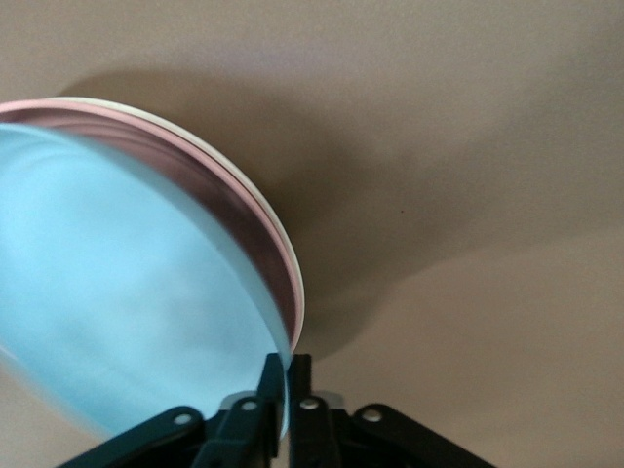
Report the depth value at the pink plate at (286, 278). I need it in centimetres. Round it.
About 17 centimetres
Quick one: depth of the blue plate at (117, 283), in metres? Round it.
About 0.18 metres
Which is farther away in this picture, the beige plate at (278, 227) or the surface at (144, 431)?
The beige plate at (278, 227)
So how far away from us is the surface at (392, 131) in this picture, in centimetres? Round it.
About 16 centimetres
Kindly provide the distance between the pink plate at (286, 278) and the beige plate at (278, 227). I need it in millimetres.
About 25 millimetres
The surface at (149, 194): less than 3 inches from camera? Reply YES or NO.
NO
